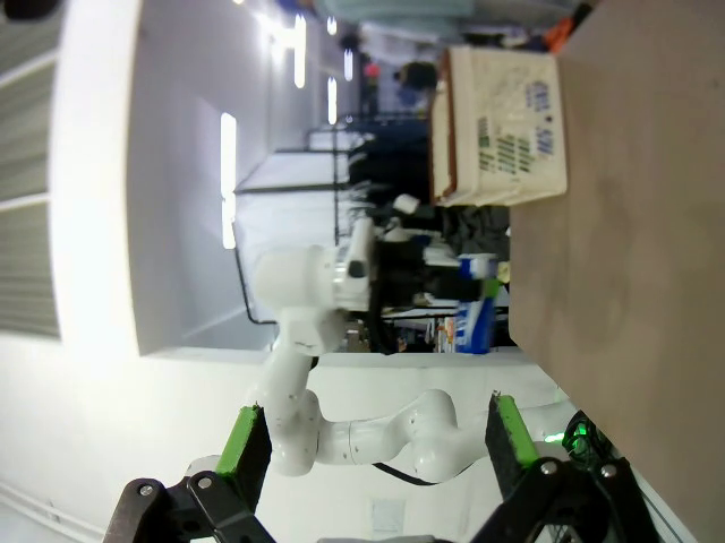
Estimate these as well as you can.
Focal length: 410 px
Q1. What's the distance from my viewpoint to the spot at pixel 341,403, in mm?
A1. Roughly 1942 millimeters.

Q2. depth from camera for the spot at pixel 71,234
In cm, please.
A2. Approximately 166.7 centimeters.

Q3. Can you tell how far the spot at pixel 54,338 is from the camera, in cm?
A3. It's about 171.1 centimeters away.

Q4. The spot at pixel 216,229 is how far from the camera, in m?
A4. I'd say 2.585 meters.

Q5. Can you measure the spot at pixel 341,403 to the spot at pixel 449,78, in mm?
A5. Roughly 1642 millimeters.

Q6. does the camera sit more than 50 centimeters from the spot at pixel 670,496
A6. No

